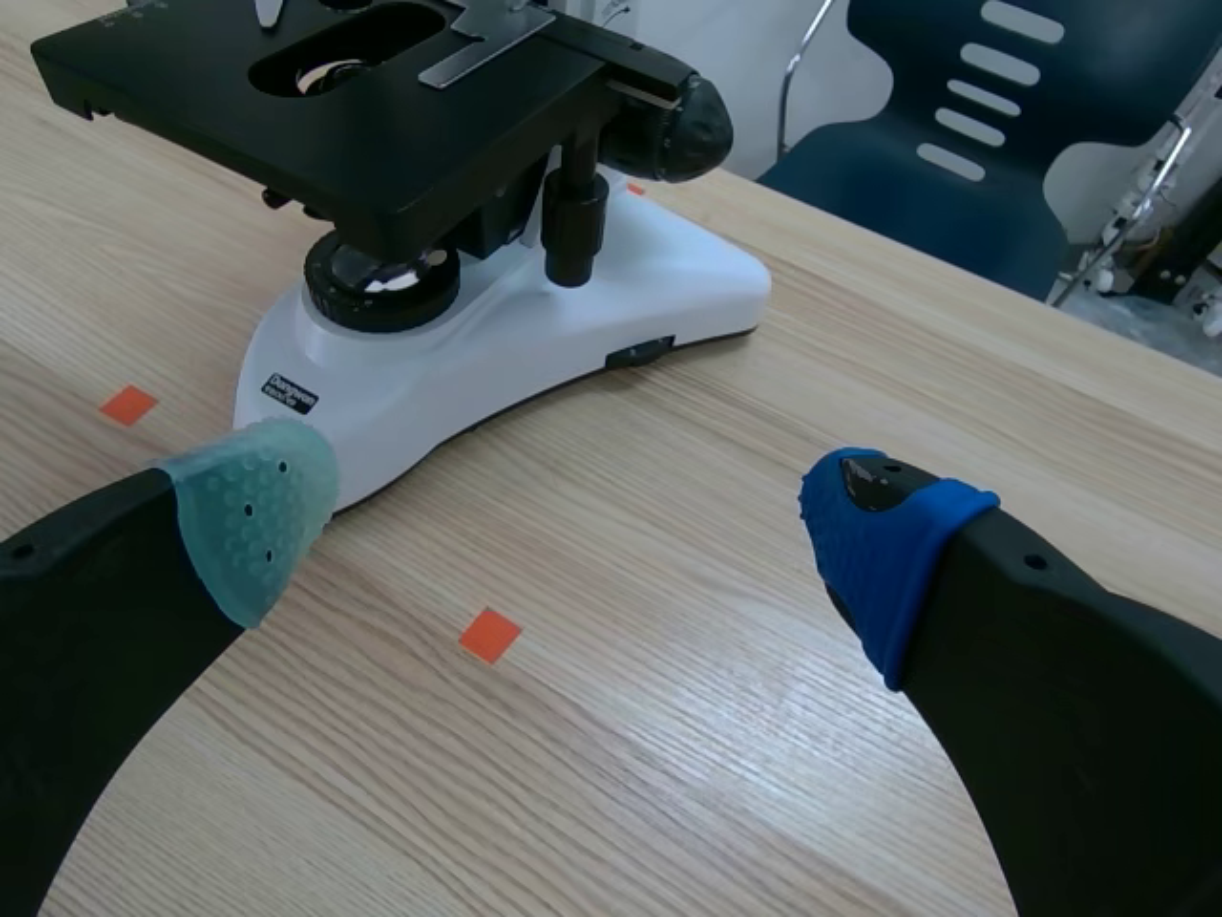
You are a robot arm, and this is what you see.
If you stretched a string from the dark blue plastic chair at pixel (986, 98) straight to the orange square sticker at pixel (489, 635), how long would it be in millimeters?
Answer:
~1115 millimetres
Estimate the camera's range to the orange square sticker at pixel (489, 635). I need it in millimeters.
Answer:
~314 millimetres
